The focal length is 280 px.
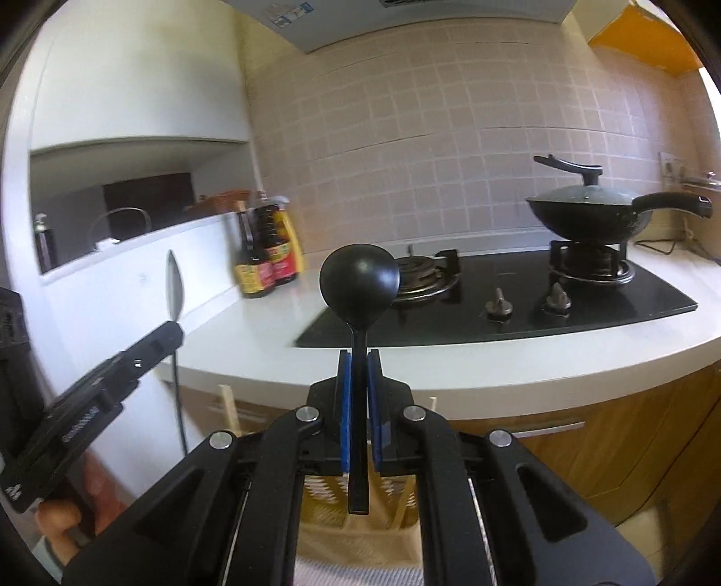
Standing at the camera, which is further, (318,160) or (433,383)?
(318,160)

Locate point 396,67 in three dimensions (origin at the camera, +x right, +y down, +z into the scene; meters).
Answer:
(0.113, -0.678, 0.624)

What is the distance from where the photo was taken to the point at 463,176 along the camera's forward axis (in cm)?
70.7

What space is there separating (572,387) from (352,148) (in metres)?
0.811

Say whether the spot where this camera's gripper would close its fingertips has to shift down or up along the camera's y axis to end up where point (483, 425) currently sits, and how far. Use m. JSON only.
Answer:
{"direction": "down", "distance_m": 0.126}

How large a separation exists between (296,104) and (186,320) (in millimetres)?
743

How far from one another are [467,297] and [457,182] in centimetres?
42.6

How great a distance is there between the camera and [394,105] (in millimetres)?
678

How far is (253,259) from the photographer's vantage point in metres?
0.707

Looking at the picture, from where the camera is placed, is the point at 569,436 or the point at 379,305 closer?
the point at 379,305

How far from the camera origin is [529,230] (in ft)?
2.278

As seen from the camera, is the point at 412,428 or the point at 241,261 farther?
the point at 241,261

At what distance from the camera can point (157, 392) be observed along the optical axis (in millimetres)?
467

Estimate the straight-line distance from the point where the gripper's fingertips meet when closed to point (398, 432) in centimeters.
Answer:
5.6

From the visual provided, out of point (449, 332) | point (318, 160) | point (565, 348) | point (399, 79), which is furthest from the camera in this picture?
point (318, 160)

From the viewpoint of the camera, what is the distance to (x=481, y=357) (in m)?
0.304

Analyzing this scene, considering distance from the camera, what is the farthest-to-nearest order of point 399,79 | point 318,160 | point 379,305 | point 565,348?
point 318,160
point 399,79
point 565,348
point 379,305

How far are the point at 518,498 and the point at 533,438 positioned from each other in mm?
347

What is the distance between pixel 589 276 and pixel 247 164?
103.4 cm

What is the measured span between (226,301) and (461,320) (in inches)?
23.93

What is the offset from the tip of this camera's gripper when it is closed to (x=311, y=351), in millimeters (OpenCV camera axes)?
(-72, 50, 273)

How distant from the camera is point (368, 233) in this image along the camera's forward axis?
856 millimetres

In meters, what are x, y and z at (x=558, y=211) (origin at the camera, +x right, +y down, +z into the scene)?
(0.359, -0.148, 0.391)

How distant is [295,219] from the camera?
908 millimetres

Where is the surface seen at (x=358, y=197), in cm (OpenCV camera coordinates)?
(-0.4, -29.5, 82.2)

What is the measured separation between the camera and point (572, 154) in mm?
563

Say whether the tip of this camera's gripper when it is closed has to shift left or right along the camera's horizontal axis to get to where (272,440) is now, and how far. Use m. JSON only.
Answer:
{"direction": "left", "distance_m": 0.025}
